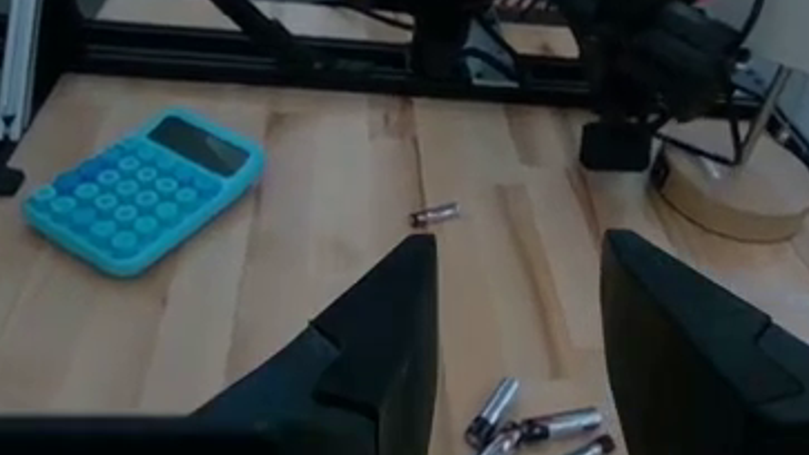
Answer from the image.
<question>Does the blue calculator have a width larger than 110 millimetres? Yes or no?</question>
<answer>Yes.</answer>
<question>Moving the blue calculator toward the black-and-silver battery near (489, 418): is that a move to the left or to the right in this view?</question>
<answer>Right.</answer>
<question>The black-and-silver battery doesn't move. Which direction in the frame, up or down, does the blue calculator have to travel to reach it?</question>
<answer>Down.</answer>
